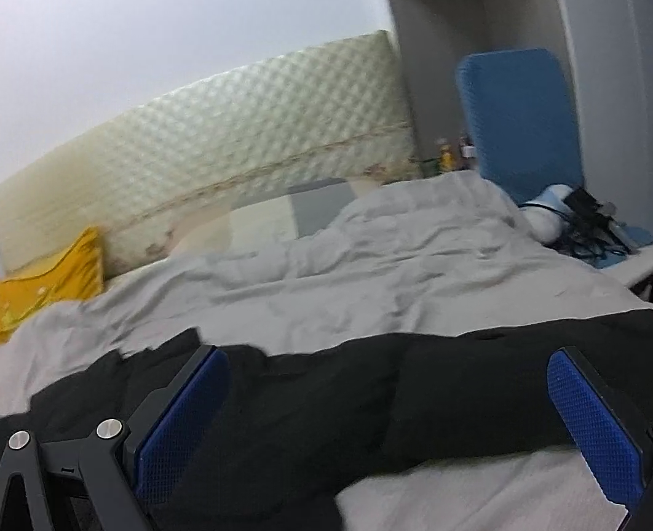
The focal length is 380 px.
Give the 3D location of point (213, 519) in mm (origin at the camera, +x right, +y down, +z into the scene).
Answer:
(-118, 240, 286)

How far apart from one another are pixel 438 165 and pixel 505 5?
64.8 cm

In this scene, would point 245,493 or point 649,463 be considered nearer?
point 649,463

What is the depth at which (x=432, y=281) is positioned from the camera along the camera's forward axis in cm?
57.0

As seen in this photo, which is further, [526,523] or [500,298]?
[500,298]

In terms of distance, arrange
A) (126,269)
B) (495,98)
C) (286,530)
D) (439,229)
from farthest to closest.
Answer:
(126,269) → (495,98) → (439,229) → (286,530)

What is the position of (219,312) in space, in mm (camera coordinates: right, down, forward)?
(-206, 90, 691)

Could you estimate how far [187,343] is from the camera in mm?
586

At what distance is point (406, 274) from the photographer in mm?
602

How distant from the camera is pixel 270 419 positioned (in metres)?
0.385

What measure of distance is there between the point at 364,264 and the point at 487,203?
1.101ft

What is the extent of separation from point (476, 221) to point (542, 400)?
0.501 metres

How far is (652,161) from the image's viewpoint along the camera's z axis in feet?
3.157

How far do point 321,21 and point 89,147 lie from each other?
939 mm

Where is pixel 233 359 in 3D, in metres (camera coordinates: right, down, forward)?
(-0.130, 0.128, 0.491)

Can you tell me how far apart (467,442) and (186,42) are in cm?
136.9

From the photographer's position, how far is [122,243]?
3.932 ft

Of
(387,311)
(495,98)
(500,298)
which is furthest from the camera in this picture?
(495,98)

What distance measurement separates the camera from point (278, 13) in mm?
1089

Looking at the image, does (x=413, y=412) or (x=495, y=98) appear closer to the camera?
(x=413, y=412)

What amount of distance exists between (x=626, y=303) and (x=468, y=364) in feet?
0.867

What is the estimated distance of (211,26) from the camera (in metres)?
1.071

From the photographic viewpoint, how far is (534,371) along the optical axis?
300 mm
